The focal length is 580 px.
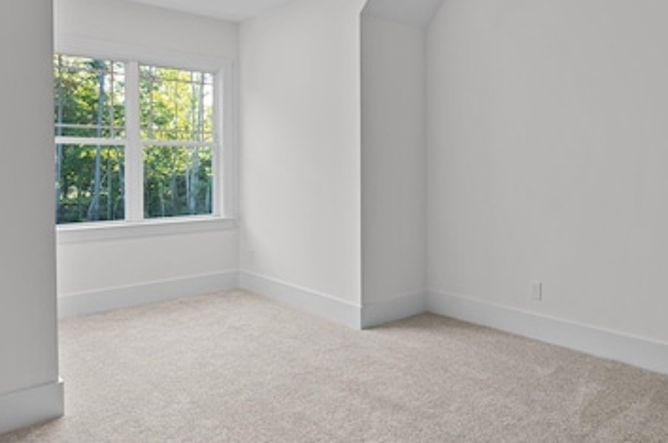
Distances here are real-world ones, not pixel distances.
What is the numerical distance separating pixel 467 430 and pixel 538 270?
148 centimetres

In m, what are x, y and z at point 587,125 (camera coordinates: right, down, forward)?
(1.55, -0.59, 3.27)

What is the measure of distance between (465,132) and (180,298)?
2.81 meters

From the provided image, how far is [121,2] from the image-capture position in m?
4.82

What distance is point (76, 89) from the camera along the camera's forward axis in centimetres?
489

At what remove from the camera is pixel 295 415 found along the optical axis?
282 cm

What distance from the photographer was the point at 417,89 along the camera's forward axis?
4.33 meters

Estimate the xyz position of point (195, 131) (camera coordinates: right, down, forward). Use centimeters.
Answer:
(-121, -84, 546)

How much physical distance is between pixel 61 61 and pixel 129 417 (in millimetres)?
3077

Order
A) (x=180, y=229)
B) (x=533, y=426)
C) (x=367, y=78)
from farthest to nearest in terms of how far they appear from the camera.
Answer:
(x=180, y=229) → (x=367, y=78) → (x=533, y=426)

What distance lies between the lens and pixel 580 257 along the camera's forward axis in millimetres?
3400

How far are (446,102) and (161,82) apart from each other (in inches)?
100

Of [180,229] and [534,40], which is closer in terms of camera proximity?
[534,40]

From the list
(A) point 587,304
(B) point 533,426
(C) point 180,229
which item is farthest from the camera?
(C) point 180,229

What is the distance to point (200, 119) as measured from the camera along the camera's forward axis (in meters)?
5.49

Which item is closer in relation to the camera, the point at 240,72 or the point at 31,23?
the point at 31,23

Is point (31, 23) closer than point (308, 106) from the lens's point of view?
Yes

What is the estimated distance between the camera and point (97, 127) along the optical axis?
16.4 ft

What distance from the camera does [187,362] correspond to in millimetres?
3628

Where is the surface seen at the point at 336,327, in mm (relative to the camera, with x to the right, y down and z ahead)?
(50, 742, 4267)

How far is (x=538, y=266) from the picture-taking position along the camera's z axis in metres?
3.66

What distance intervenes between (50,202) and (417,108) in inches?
99.1

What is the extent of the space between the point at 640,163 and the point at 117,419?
9.65 ft
